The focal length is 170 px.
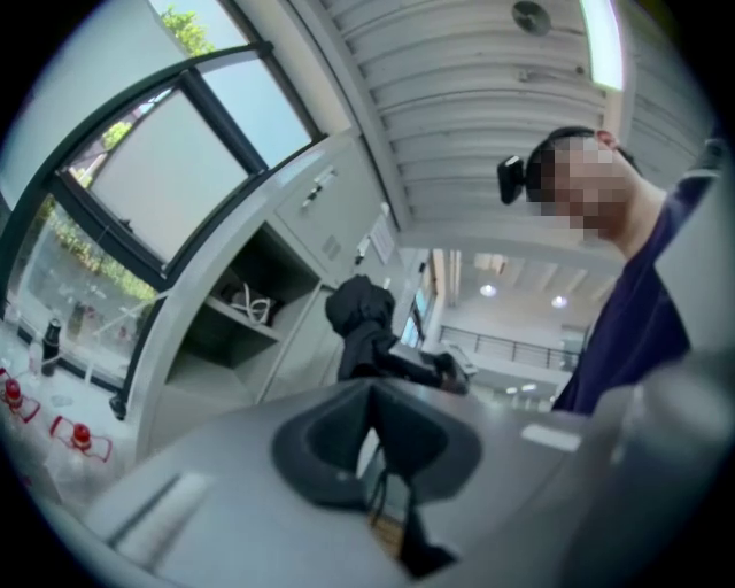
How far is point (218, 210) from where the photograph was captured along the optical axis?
27.42 inches

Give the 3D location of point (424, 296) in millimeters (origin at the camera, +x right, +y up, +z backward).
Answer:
(1625, -107, -4912)

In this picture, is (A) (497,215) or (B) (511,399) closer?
(A) (497,215)

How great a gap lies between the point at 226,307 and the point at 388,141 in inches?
67.66

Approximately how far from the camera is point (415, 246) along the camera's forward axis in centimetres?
200.3

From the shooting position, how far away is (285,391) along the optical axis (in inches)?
15.47

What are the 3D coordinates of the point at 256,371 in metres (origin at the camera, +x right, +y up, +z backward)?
(-0.347, -0.243, -0.456)

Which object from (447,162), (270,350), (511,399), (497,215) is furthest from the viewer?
(511,399)

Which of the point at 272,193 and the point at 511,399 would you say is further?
the point at 511,399

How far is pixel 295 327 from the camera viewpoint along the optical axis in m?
0.465

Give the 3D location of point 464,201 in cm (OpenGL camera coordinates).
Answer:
(94.2, 90.3, -146.1)

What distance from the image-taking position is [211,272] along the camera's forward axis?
0.269 metres

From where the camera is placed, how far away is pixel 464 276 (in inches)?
206.95

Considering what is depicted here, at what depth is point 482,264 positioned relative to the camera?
14.848 ft

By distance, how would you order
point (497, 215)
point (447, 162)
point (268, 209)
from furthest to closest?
point (497, 215), point (447, 162), point (268, 209)

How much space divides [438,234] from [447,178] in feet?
1.883

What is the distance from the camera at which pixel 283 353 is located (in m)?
0.434

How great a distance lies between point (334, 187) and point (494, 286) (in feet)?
20.503

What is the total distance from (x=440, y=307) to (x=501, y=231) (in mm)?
4814

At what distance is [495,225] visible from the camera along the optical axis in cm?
145.7

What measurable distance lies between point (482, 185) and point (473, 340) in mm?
5514

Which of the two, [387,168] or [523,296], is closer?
[387,168]

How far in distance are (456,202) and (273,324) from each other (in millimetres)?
1847
